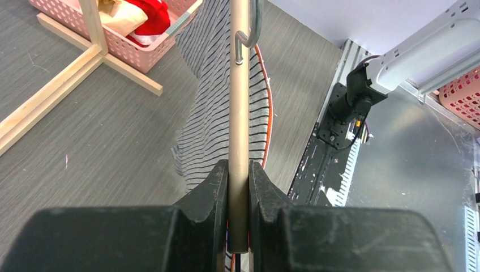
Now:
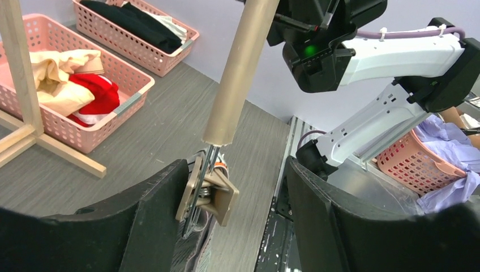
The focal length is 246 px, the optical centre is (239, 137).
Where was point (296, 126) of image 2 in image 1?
[350, 51]
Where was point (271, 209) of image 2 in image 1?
[313, 134]
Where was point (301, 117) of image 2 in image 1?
[357, 41]
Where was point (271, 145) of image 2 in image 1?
[320, 71]
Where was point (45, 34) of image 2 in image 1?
out of view
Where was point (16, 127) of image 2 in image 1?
[86, 47]
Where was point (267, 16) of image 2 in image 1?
moved
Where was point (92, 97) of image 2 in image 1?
[145, 17]
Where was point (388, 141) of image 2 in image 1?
[459, 70]
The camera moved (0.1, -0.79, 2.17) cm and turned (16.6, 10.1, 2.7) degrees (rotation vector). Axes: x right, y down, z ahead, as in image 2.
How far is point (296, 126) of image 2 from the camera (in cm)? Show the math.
Same point in image 1: (350, 51)
Lens distortion: small
Corrected for the turn = (350, 51) rotated by (-16.6, -10.1, -2.7) degrees = (294, 125)
Shift in x = 294 - 296 = -2 px, too small to triangulate
Estimated depth: about 83.7 cm
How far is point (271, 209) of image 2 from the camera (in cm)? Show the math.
Same point in image 1: (313, 134)
Lens distortion: small
Corrected for the turn = (313, 134) rotated by (-16.6, -10.1, -2.7) degrees = (271, 203)
Shift in y = 203 - 209 = -6 px, too small to triangulate
Estimated depth: about 56.4 cm
